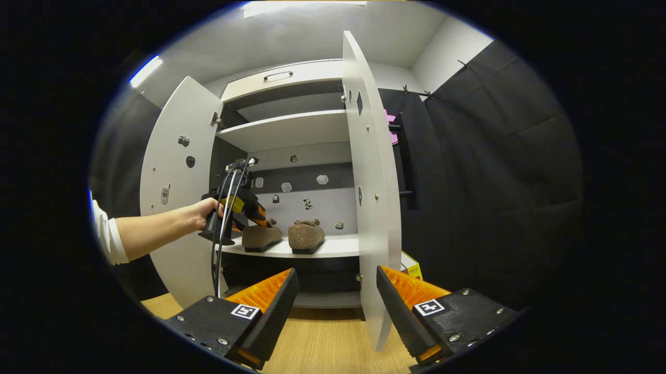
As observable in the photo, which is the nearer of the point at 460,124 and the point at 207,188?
the point at 207,188

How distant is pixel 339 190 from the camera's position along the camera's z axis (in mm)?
725

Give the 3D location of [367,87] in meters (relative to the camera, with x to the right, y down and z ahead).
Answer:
(0.043, -0.156, 0.177)

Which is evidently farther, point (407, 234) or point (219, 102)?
point (407, 234)

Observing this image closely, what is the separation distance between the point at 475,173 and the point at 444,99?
0.634 meters

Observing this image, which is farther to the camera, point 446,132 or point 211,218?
point 446,132

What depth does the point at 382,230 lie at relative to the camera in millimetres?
175

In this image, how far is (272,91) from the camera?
0.501 m

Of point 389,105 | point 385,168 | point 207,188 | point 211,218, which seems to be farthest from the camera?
point 389,105

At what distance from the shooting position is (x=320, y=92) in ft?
1.817

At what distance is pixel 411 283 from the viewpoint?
10.0 centimetres

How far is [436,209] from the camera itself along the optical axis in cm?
82.5

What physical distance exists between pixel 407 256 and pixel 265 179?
70.4cm

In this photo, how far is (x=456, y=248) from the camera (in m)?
0.730

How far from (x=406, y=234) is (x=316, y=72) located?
95.9 centimetres

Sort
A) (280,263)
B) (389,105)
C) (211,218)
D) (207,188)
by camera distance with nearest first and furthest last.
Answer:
(211,218) < (207,188) < (280,263) < (389,105)

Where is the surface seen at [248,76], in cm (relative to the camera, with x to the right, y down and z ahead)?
(-37.8, -57.1, 48.6)

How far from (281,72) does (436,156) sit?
38.27 inches

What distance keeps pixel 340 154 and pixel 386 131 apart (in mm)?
584

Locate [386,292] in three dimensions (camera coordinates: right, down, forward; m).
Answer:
(0.042, 0.092, 0.106)

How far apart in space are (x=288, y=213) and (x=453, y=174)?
0.965 m

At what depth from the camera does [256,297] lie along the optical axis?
0.085 metres

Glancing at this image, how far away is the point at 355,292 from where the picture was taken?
1.531 ft
